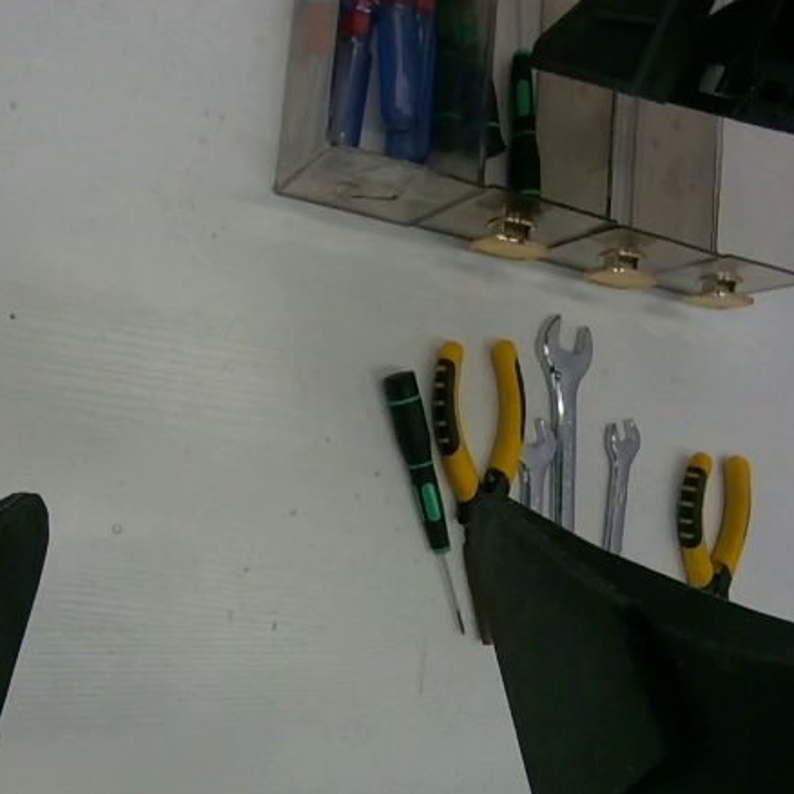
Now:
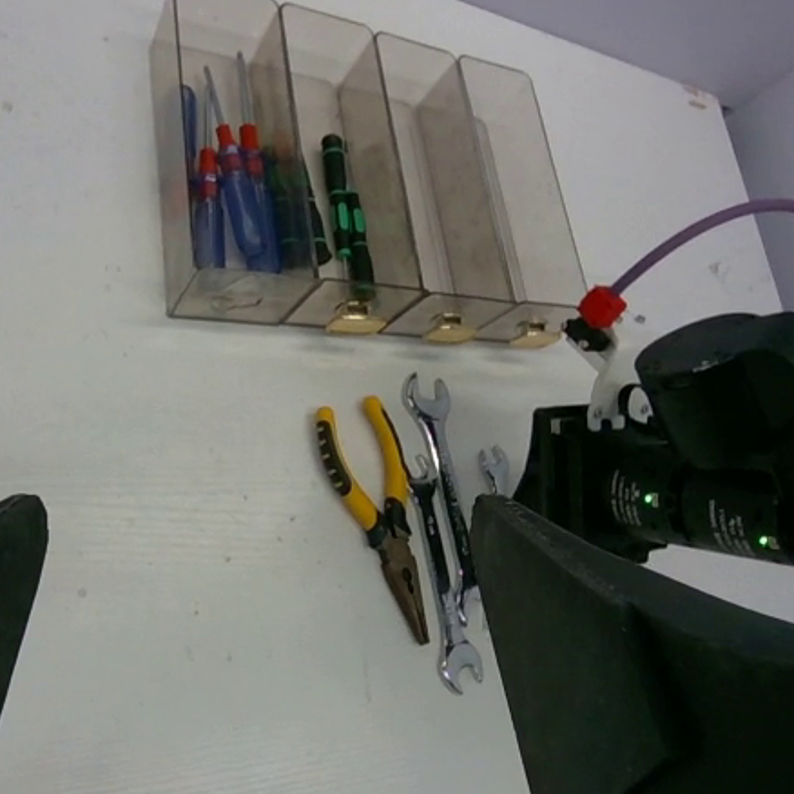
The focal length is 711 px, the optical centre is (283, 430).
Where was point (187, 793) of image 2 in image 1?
[201, 767]
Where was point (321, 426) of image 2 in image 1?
[443, 366]
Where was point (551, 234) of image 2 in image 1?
[781, 165]
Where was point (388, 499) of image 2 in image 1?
[492, 470]
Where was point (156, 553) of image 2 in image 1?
[211, 494]
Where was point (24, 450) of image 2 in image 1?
[70, 342]
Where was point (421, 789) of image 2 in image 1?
[454, 793]
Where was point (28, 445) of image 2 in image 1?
[76, 336]
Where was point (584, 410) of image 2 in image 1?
moved
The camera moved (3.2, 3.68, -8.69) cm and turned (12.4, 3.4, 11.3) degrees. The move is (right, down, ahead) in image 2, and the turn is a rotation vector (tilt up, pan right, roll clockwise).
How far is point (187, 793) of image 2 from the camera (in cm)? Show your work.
In image 1: (201, 767)
Lens distortion: small
Without the rotation = (201, 767) rotated by (-12.4, -3.4, -11.3) degrees = (238, 999)
Parallax in y = 999 - 793 = 206 px
Pixels from centre = 999 - 430 = 569 px
Depth = (focal length · move down - pixels from centre · move ahead) / parallax = (711 · 3.68 - 569 · (-8.69)) / 206 = (2616.48 - (-4944.61)) / 206 = 7561.09 / 206 = 36.7 cm
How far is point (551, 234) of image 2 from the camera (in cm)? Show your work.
In image 1: (781, 165)
Lens distortion: too large to triangulate
Depth ≈ 54.1 cm
